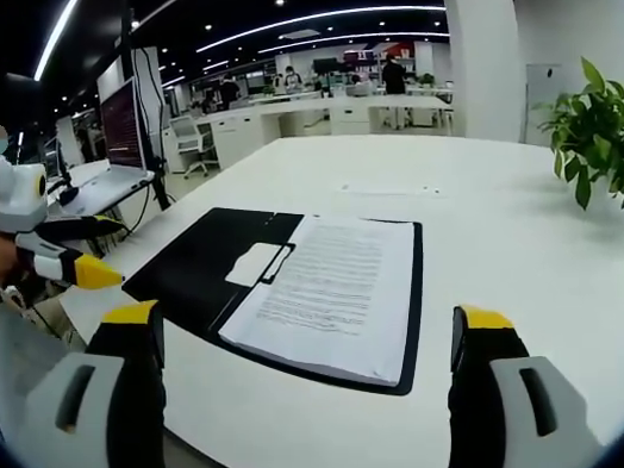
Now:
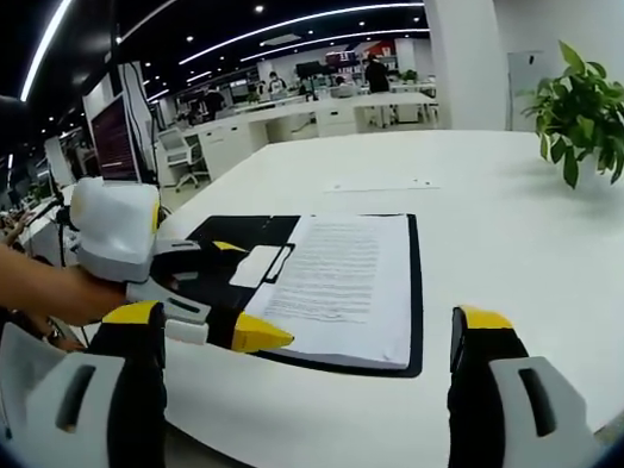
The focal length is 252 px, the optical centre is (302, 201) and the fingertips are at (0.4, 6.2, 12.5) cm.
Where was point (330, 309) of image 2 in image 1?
[324, 316]
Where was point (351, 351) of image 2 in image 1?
[341, 363]
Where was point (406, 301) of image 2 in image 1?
[403, 315]
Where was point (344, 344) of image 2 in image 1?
[334, 356]
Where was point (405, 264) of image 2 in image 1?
[406, 275]
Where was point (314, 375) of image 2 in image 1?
[303, 384]
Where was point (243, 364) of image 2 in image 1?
[232, 365]
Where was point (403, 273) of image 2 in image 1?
[403, 284]
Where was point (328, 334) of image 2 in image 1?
[319, 343]
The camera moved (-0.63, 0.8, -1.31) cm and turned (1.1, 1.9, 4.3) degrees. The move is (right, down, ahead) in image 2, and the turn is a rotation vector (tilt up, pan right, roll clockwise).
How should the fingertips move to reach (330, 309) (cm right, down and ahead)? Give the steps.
Match in image 1: (324, 316)
Lens distortion: too large to triangulate
Depth: about 28.9 cm
Right of the camera: about 3.4 cm
Down from the camera: about 13.3 cm
Offset = (right, down, depth) - fingertips = (3.4, 13.3, 28.9) - (0.4, 6.2, 12.5) = (3.0, 7.1, 16.4) cm
Is that point where the fingertips would close? no
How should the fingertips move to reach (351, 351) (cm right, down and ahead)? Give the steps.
Match in image 1: (341, 363)
Lens distortion: too large to triangulate
Depth: about 22.8 cm
Right of the camera: about 5.1 cm
Down from the camera: about 15.8 cm
Offset = (right, down, depth) - fingertips = (5.1, 15.8, 22.8) - (0.4, 6.2, 12.5) = (4.7, 9.6, 10.3) cm
Is that point where the fingertips would close? no
